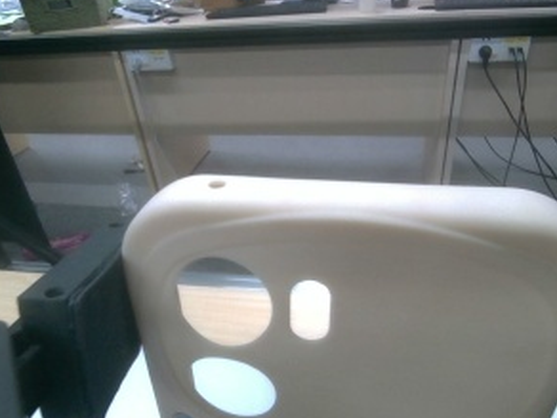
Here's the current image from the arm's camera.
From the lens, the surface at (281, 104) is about 1.56 meters away.
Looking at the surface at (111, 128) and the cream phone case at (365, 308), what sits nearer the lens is the cream phone case at (365, 308).
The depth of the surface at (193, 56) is 1.51 meters.
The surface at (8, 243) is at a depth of 1.47 meters.
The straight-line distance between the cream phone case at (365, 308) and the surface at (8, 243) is 1.70 meters.
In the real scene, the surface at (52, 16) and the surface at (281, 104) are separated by 0.88 meters, point to point.
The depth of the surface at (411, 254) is 0.07 meters.
